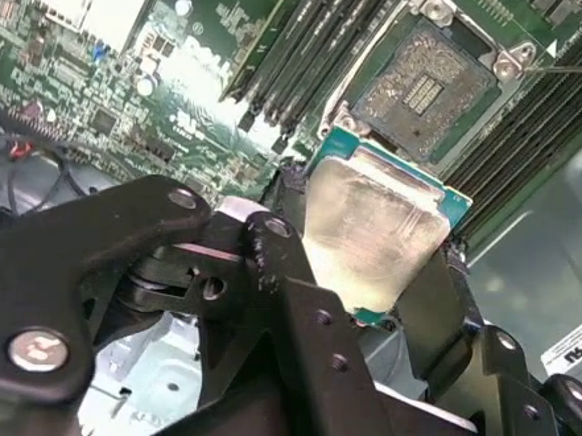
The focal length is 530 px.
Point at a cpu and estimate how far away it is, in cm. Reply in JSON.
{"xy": [379, 223], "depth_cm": 14.4}
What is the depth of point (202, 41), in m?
0.260
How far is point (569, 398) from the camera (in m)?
0.109
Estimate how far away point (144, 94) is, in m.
0.275
